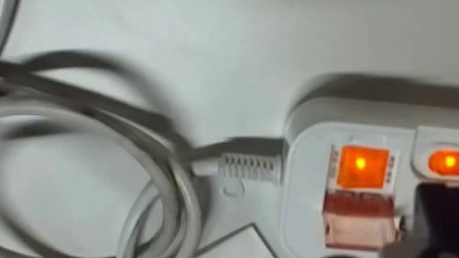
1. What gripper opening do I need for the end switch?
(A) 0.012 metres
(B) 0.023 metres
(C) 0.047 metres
B
